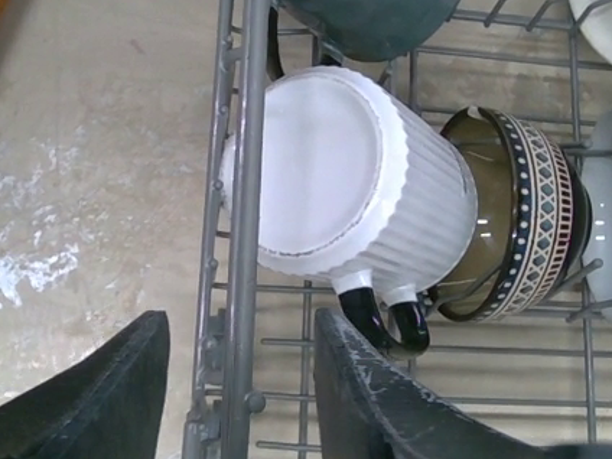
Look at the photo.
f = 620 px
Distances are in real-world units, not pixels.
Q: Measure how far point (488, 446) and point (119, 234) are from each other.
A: Approximately 33.3 centimeters.
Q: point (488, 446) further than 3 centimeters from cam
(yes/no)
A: Yes.
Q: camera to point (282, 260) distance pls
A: Approximately 24.0 centimeters.
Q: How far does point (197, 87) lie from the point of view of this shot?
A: Approximately 40.1 centimeters.
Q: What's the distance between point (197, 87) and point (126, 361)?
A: Approximately 32.1 centimeters.
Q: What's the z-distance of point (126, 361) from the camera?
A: Approximately 10.4 centimeters.
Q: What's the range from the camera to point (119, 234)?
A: Approximately 37.7 centimeters.
